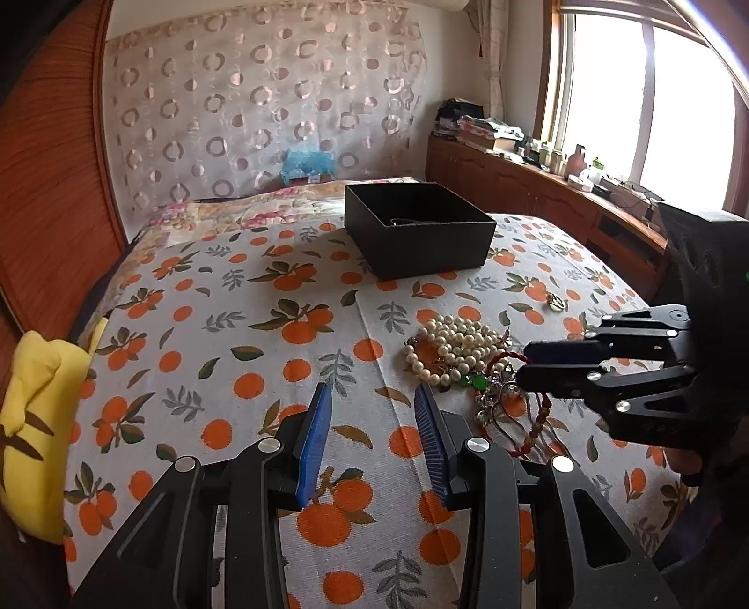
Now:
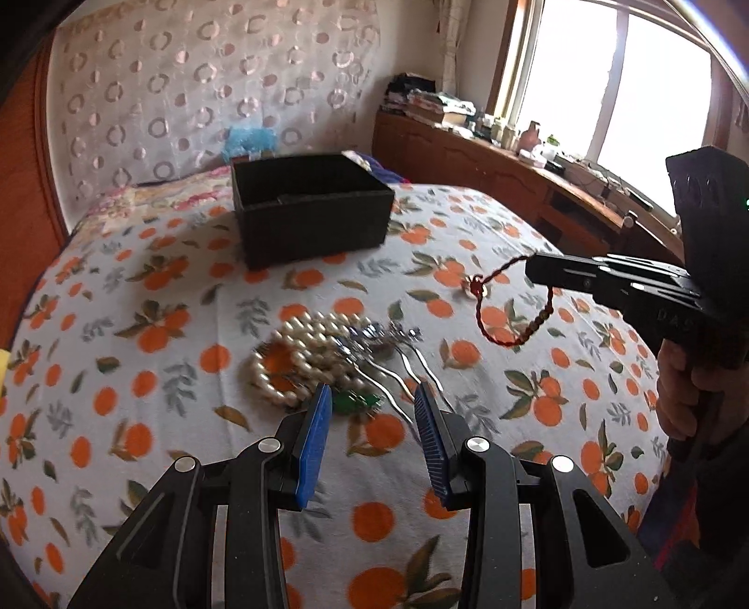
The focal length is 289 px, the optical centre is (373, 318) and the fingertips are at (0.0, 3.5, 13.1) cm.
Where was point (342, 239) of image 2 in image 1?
[453, 259]
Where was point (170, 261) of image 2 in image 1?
[294, 267]
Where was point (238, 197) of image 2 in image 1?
[373, 216]
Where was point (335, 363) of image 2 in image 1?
[470, 354]
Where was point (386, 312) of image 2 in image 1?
[498, 319]
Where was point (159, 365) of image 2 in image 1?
[310, 354]
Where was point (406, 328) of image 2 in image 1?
[513, 331]
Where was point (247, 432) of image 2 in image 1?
[410, 408]
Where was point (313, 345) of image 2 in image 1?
[453, 340]
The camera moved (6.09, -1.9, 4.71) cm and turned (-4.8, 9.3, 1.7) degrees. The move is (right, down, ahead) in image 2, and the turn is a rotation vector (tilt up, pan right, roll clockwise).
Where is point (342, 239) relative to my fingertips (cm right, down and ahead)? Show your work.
Match in image 1: (453, 259)
Lens distortion: too large to triangulate
Depth by eye ≈ 23.7 cm
Right of the camera ≈ -2.6 cm
Down from the camera ≈ -6.7 cm
Offset = (right, down, depth) − fingertips = (-2.6, -6.7, 23.7) − (0.0, 3.5, 13.1) = (-2.6, -10.2, 10.6) cm
Between the fingers? no
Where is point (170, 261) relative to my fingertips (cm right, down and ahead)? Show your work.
Match in image 1: (294, 267)
Lens distortion: too large to triangulate
Depth by eye ≈ 21.1 cm
Right of the camera ≈ -18.6 cm
Down from the camera ≈ -5.3 cm
Offset = (right, down, depth) − fingertips = (-18.6, -5.3, 21.1) − (0.0, 3.5, 13.1) = (-18.6, -8.8, 8.0) cm
Between the fingers? no
